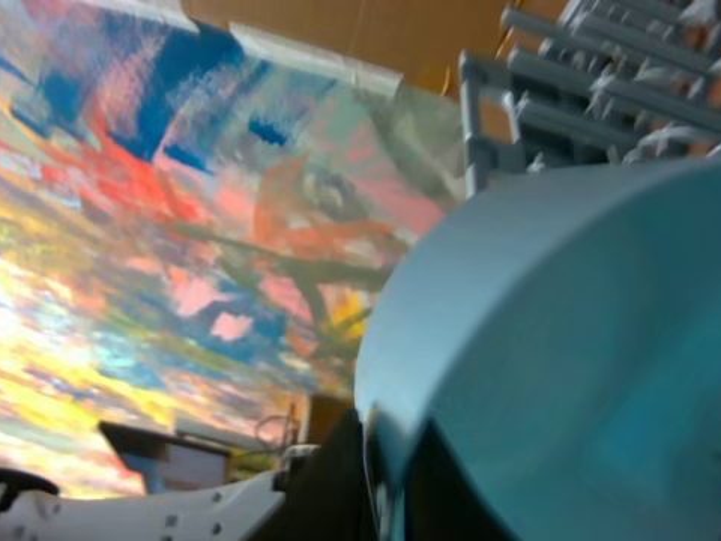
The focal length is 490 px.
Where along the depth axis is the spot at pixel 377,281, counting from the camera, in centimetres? 103.8 centimetres.
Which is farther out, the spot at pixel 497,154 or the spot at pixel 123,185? The spot at pixel 123,185.
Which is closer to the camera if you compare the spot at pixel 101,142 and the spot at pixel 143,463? The spot at pixel 101,142.
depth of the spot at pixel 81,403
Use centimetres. 172.4 centimetres.
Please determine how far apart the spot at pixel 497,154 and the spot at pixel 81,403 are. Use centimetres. 183.6 centimetres.
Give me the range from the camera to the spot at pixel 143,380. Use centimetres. 152.8 centimetres.
